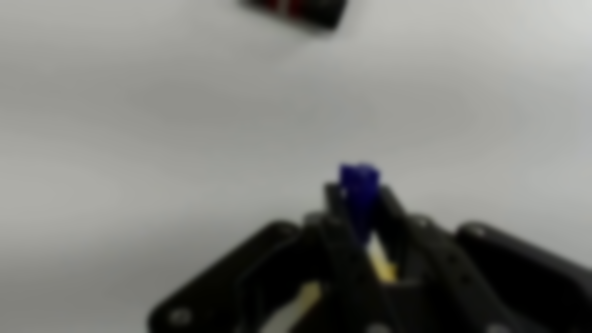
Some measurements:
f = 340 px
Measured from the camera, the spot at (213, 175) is 12 inches away.
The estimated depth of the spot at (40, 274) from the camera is 12 inches.
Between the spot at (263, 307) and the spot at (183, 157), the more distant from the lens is the spot at (183, 157).
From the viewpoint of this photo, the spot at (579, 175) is 12 inches away.
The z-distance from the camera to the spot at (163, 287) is 12 inches.
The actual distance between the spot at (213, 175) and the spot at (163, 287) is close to 4 inches.
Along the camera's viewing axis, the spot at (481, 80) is 12 inches out.
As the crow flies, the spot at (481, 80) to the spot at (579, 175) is 5 inches.
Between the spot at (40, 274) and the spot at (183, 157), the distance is 7 inches.
